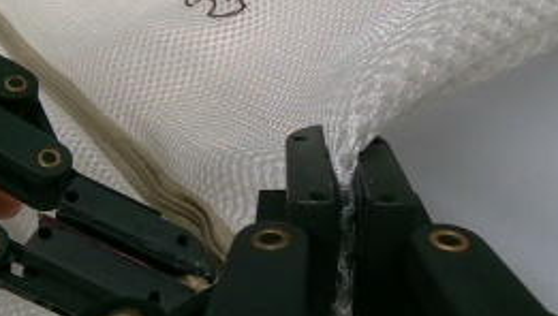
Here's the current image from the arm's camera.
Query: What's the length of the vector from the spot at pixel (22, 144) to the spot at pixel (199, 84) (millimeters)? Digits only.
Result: 105
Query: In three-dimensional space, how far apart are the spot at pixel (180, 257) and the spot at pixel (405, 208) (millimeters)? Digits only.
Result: 45
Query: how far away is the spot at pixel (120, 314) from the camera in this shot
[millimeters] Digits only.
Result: 58
